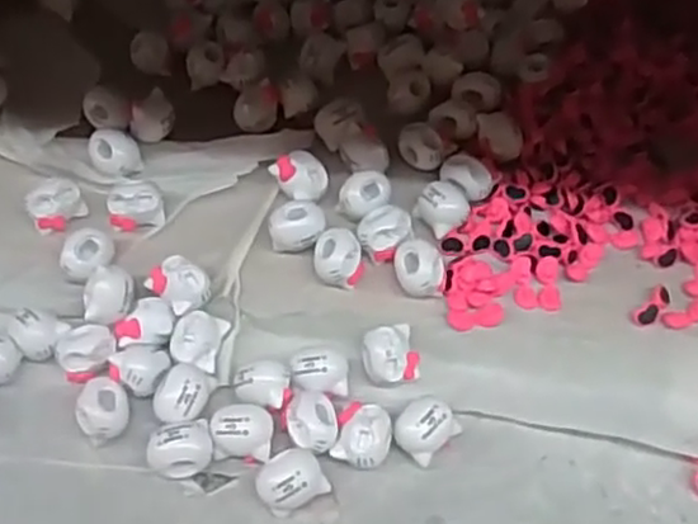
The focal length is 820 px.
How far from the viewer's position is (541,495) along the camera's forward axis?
13.23 inches

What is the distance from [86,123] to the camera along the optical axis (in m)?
0.408

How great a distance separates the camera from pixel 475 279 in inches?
14.53

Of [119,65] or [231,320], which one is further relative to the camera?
[119,65]

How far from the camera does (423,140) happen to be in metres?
0.401

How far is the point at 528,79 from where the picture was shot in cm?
42.9

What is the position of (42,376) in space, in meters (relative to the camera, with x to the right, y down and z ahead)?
(-0.134, 0.050, 0.352)

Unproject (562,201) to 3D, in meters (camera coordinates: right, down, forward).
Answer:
(0.102, -0.029, 0.397)

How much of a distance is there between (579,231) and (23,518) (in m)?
0.274

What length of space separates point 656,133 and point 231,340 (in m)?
0.243

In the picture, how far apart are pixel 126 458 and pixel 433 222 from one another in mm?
172

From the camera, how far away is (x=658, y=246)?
15.27 inches

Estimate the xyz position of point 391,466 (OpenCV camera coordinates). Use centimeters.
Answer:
(1.7, 8.4, 34.0)

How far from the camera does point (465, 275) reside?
14.58 inches

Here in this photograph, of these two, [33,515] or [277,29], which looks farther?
[277,29]

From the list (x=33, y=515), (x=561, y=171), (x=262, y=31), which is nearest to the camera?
(x=33, y=515)

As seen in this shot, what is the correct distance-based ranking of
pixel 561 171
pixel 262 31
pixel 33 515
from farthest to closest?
pixel 262 31, pixel 561 171, pixel 33 515

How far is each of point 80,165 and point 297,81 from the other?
0.386 feet

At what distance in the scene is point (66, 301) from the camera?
1.208ft

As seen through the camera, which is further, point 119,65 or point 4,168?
point 119,65

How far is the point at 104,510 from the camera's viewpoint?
32.3 centimetres

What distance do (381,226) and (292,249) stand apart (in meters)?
0.041

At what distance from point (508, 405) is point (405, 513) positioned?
6.7 centimetres
